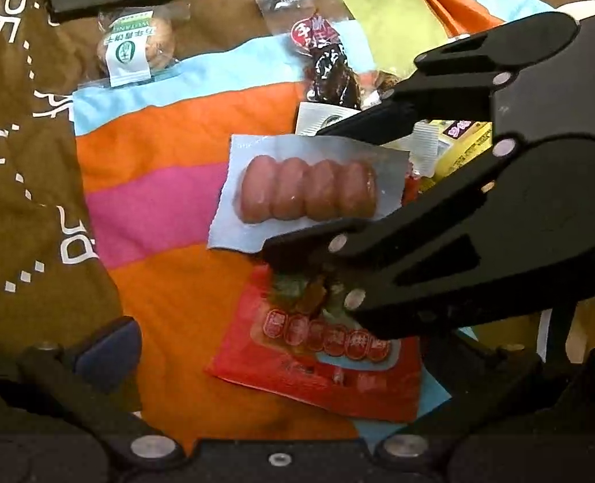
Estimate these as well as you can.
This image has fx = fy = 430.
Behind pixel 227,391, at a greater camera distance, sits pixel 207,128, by 66 mm.
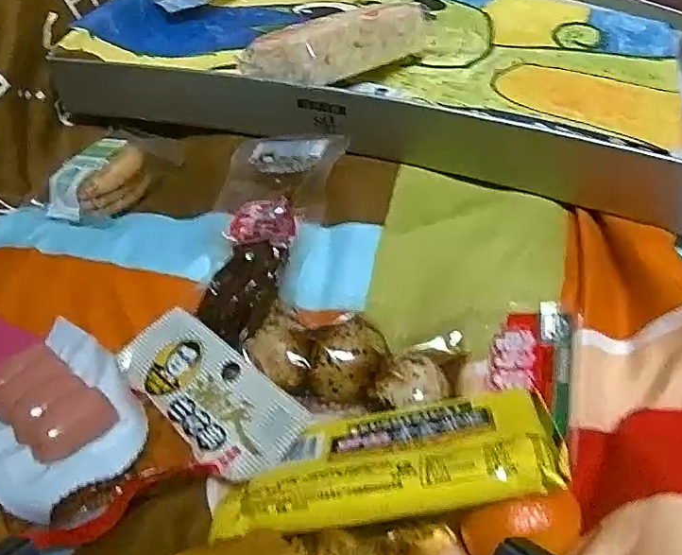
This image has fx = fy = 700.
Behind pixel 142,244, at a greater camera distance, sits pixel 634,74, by 114 mm.
